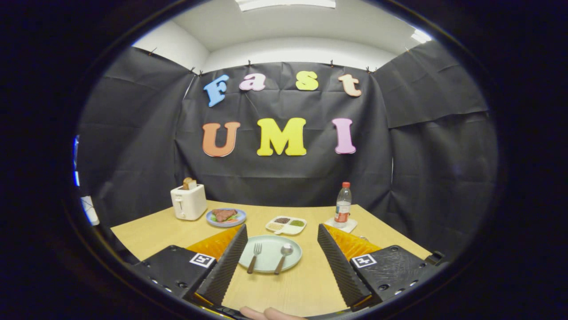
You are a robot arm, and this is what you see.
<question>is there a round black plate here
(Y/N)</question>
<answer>N.</answer>
